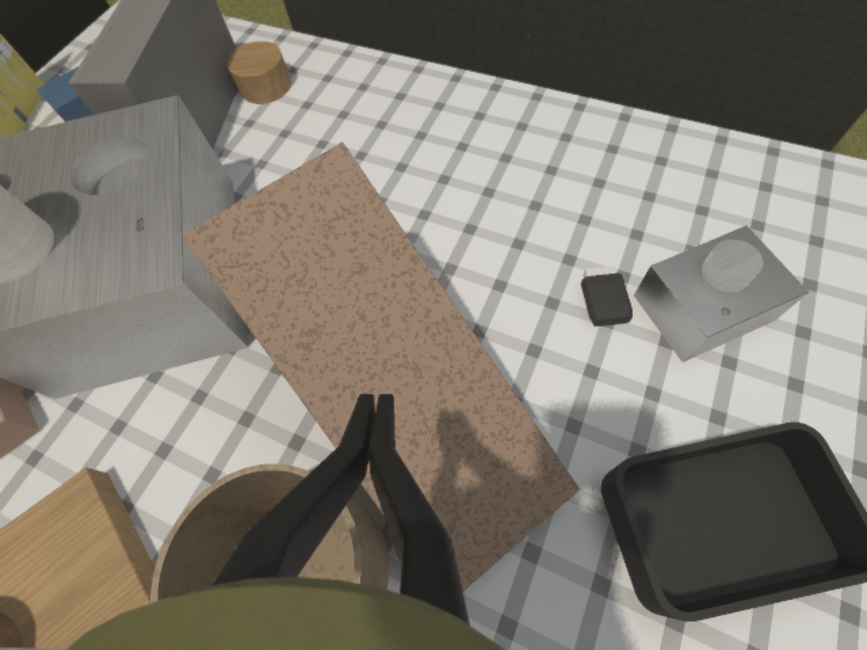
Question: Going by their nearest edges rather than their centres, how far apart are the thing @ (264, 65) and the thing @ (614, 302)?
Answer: 11 inches

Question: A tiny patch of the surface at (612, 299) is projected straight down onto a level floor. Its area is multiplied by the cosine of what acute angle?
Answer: 0°

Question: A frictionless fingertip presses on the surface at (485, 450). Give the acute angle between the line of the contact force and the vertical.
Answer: 28°

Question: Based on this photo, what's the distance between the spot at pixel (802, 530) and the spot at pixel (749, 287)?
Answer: 5 inches

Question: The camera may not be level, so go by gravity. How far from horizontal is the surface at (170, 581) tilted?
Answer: 90°

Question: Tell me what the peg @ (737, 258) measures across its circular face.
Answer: 1 inch

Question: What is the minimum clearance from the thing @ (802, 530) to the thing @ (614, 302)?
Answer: 3 inches

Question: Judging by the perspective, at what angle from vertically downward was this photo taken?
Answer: 27°

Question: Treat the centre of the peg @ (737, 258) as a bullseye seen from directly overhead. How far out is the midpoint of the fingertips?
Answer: 8 inches

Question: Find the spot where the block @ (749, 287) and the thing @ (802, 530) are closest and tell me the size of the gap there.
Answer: 2 inches

